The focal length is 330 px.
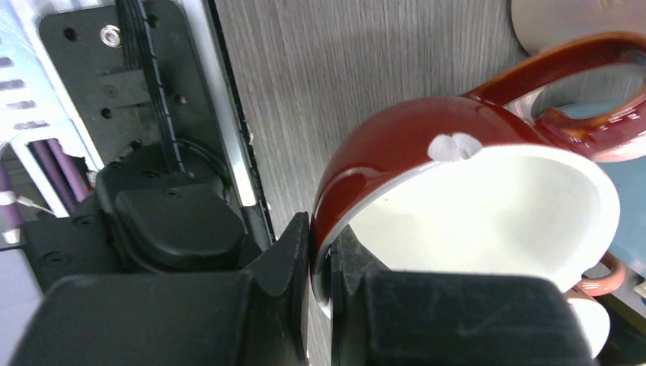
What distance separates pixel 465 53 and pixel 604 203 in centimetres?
12.9

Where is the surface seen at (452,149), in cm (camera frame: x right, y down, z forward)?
(3.7, -1.0, 9.5)

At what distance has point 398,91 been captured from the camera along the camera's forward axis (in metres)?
0.21

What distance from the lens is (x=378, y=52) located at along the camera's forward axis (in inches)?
7.69

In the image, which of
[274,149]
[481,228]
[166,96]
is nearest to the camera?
[481,228]

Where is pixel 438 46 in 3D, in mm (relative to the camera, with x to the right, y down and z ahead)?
(70, -84, 199)

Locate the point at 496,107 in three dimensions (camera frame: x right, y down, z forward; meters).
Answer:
(0.062, -0.028, 0.116)

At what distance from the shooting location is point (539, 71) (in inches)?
4.74

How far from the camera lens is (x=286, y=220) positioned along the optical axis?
9.38 inches

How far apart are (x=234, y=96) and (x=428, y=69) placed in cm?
12.0

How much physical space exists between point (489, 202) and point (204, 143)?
159 mm

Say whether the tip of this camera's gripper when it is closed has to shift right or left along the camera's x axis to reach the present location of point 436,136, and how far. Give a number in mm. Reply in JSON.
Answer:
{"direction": "right", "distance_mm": 37}

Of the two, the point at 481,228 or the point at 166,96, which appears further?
the point at 166,96

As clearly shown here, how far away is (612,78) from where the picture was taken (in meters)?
0.22

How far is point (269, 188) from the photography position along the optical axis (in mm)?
225

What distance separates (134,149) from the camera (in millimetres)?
186

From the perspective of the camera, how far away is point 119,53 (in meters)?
0.17

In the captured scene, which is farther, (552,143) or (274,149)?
(274,149)

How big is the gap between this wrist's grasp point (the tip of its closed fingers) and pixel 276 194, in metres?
0.09

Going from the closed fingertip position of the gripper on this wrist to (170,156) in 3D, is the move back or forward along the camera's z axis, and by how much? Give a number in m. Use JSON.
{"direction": "forward", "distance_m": 0.025}

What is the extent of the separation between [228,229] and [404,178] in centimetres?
5.9

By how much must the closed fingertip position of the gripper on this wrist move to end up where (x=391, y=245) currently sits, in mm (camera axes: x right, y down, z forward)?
(37, 12, 15)

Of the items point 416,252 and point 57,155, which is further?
point 57,155

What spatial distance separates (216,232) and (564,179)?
12.1 cm

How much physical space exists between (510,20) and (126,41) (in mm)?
218

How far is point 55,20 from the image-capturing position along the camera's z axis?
16.1 cm

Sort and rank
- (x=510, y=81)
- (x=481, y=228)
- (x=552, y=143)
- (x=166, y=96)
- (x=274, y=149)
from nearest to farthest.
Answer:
(x=552, y=143) < (x=510, y=81) < (x=481, y=228) < (x=166, y=96) < (x=274, y=149)
